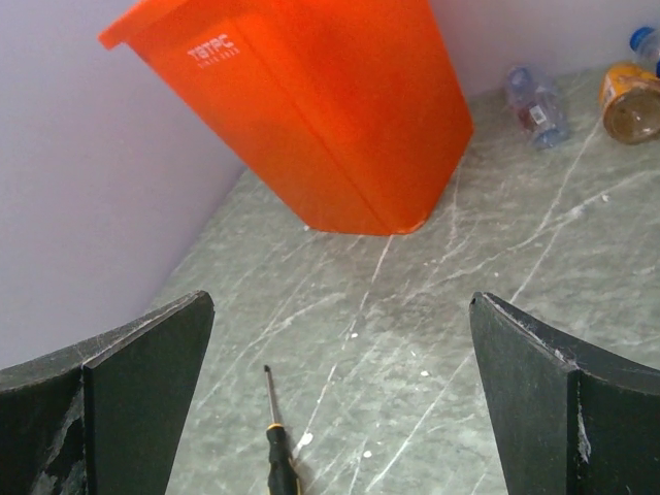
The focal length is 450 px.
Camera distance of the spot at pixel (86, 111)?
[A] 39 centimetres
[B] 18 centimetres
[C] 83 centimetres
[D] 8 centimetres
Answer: [C]
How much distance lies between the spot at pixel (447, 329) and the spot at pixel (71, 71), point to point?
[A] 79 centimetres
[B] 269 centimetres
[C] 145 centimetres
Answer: [A]
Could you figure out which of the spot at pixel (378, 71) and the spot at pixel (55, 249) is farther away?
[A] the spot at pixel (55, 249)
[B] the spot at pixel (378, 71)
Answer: [A]
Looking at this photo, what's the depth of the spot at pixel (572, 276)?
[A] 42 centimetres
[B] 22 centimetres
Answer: [A]
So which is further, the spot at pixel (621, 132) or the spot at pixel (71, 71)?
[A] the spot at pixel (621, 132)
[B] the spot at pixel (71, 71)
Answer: [B]
